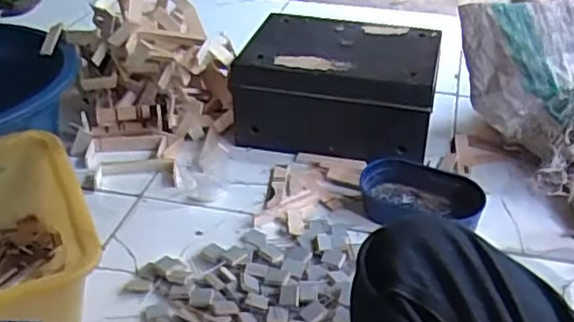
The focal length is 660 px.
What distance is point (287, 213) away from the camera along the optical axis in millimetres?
832

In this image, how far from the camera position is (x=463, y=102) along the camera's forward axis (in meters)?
1.07

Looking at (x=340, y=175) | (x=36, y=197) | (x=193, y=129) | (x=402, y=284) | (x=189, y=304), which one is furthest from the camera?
(x=193, y=129)

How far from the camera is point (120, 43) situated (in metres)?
0.92

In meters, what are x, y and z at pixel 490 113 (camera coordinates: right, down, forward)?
(0.280, -0.066, 0.893)

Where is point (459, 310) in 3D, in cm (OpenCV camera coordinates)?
(11.9, 10.2, 44.2)

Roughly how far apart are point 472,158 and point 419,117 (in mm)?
135

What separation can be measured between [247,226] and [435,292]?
1.340ft

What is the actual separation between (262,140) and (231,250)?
9.58 inches

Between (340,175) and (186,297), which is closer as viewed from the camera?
(186,297)

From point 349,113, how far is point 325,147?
7.0 centimetres

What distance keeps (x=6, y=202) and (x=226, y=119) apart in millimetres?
322

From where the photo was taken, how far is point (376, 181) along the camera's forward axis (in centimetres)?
85.5

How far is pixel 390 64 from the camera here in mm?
907

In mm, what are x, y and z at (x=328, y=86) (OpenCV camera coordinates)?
(56, -100, 890)

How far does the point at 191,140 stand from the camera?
97.8cm

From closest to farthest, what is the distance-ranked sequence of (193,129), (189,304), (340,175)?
(189,304) → (340,175) → (193,129)

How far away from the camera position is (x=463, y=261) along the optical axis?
0.47 metres

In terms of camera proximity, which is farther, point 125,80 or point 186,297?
point 125,80

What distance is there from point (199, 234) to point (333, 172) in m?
0.20

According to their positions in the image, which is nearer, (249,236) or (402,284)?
(402,284)

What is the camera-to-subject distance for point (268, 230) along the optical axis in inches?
32.05

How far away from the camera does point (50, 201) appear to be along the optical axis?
2.509 feet
